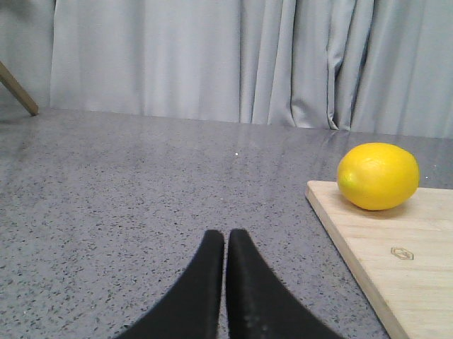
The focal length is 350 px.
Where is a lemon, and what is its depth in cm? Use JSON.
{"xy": [378, 178], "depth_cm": 31.0}
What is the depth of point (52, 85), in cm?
67.5
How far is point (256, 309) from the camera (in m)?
0.071
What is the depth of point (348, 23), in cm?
63.9
